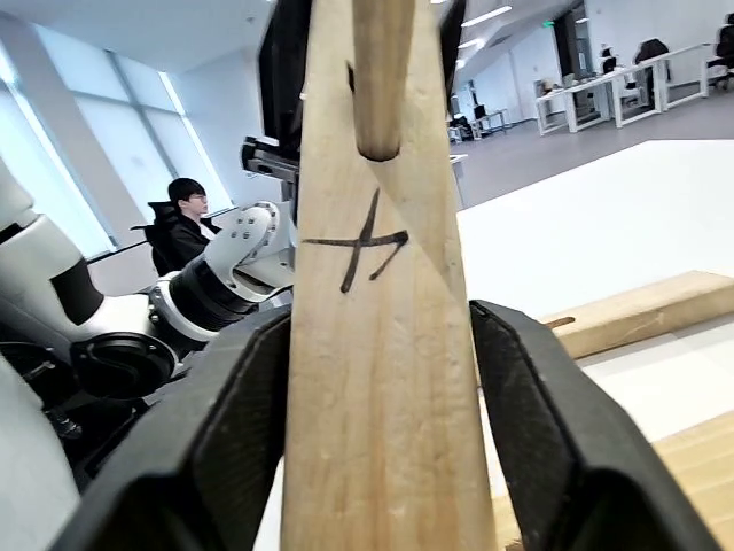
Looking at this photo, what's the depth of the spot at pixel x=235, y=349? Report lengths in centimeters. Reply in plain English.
The spot at pixel x=235, y=349 appears at a camera distance of 6.8 cm.
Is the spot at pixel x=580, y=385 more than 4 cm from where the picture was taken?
Yes
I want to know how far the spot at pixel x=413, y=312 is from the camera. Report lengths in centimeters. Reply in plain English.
The spot at pixel x=413, y=312 has a depth from the camera of 8.0 cm.
